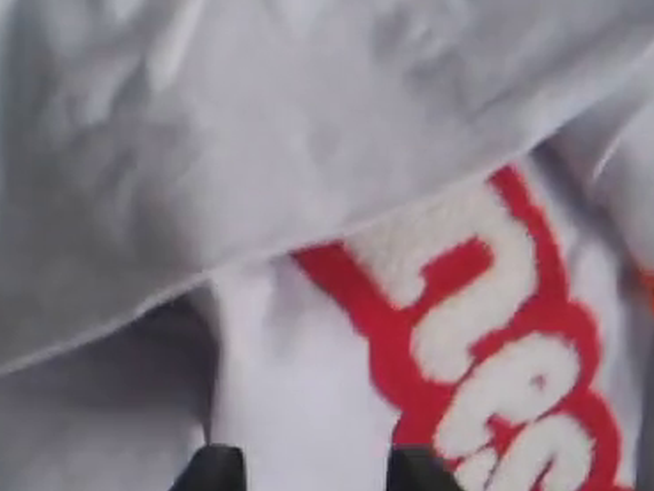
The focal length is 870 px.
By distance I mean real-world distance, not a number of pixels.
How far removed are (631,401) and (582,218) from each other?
2.46 inches

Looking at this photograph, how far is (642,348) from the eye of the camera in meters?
0.276

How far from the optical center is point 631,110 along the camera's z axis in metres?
0.252

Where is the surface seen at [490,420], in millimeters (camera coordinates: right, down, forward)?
(49, 53, 265)

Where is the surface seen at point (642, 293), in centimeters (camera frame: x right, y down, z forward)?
(9.7, 1.5, 27.2)

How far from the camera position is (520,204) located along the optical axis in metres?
0.254

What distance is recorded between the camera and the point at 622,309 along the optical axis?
0.270 m

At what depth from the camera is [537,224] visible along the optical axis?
0.841ft

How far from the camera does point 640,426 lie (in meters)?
0.281

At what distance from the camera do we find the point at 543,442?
0.273m

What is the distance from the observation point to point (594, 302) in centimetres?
26.6

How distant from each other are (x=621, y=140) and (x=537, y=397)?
8.0 cm

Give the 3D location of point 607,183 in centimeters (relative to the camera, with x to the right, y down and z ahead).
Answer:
(8.1, -1.8, 25.5)

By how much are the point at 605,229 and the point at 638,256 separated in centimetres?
1.3

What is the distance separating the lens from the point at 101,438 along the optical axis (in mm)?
212

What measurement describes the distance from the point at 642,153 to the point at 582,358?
64mm
